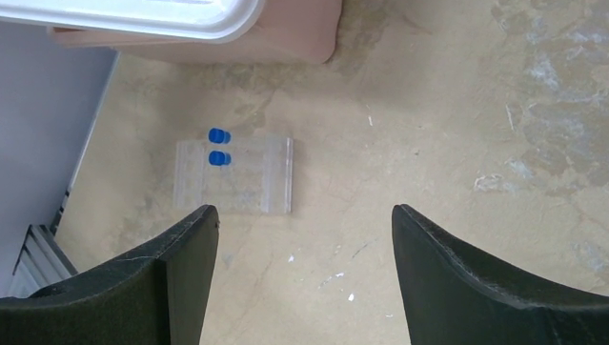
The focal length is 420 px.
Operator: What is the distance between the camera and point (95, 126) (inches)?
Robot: 24.6 inches
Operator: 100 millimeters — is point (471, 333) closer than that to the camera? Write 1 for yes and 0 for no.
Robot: 1
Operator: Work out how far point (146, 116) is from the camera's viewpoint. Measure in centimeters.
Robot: 55.4 centimeters
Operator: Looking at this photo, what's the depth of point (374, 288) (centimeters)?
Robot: 35.3 centimeters
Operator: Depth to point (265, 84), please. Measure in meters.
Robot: 0.443 meters
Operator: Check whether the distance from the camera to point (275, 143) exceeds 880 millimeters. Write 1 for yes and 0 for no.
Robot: 0
